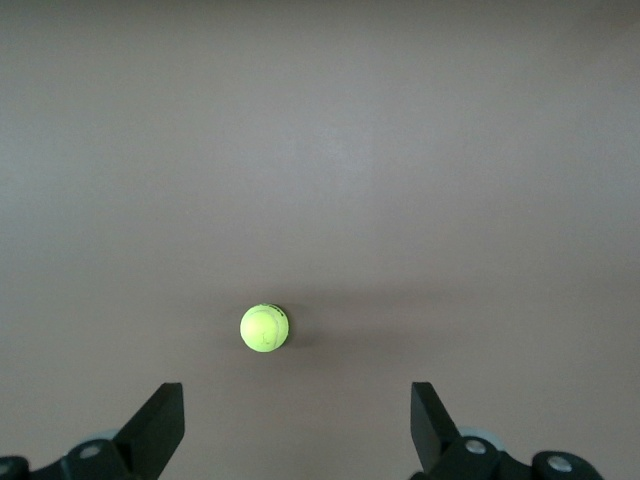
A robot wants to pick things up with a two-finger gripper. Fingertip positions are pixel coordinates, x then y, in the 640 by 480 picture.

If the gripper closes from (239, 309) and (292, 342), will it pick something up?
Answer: Yes

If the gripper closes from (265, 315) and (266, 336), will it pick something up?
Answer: No

